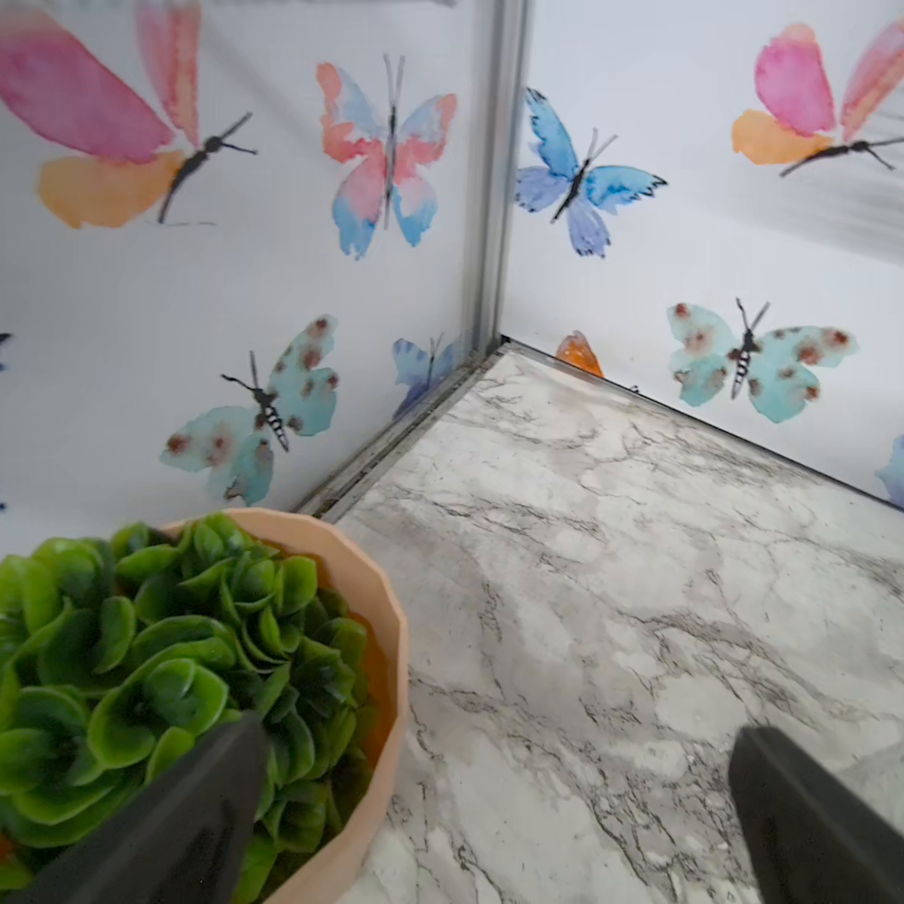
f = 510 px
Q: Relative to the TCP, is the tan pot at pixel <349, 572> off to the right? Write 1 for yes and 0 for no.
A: 0
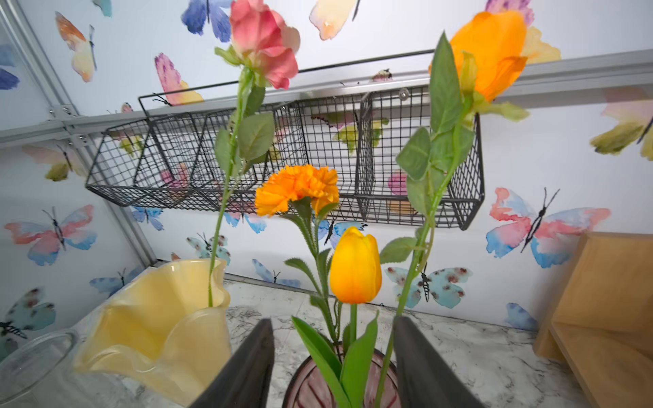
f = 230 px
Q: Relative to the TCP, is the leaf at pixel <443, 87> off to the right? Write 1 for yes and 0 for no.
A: 1
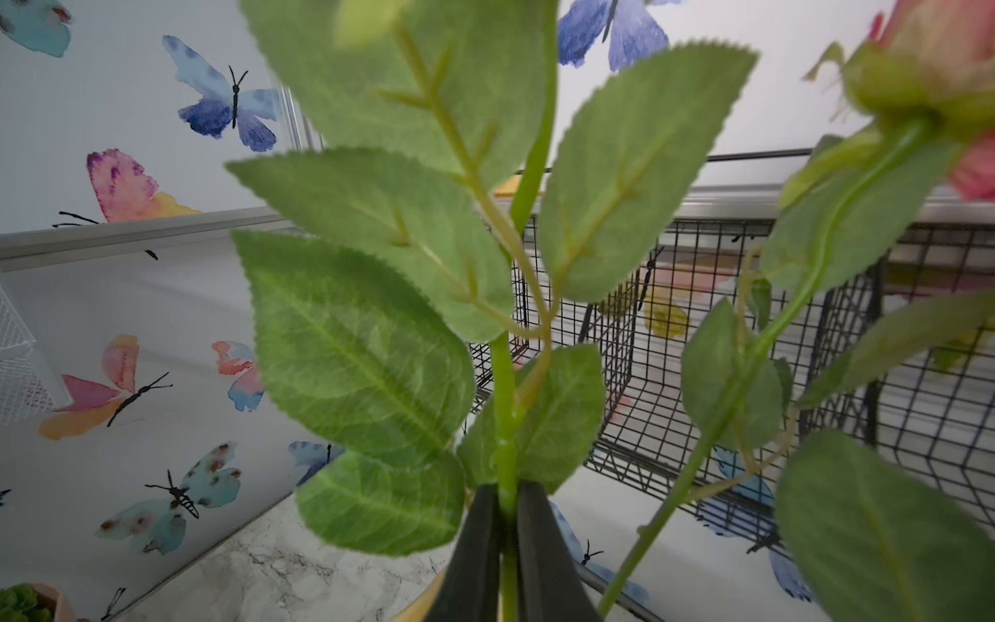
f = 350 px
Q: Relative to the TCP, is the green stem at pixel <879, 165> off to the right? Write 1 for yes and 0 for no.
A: 1
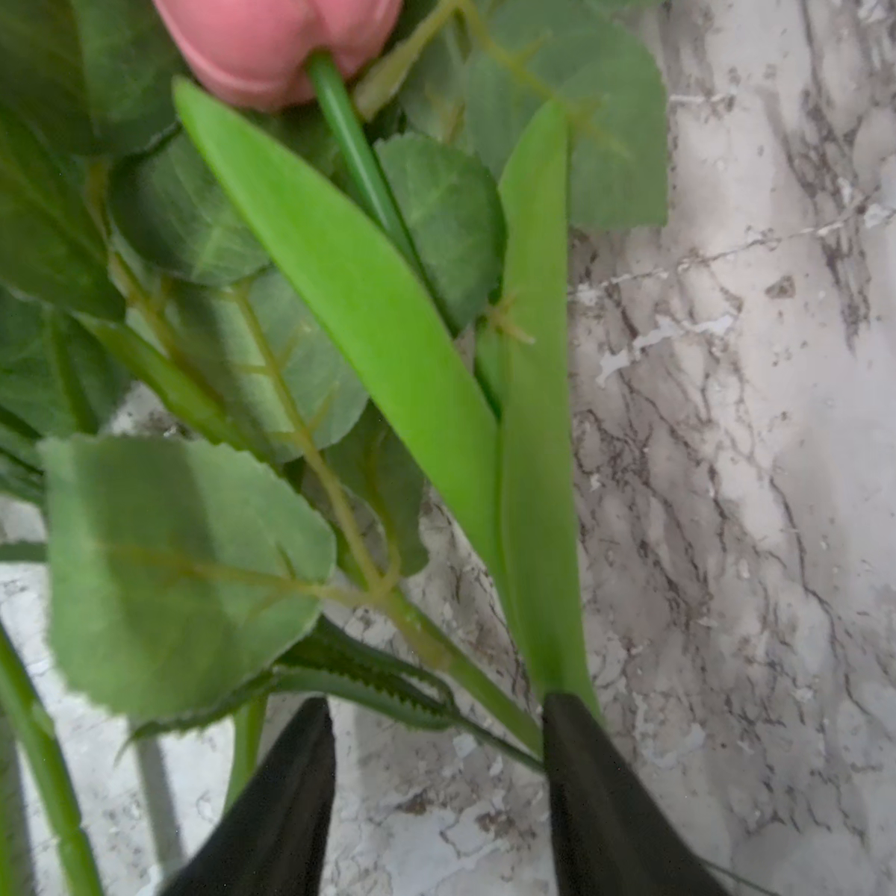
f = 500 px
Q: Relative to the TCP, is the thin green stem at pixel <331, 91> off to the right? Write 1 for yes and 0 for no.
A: 0
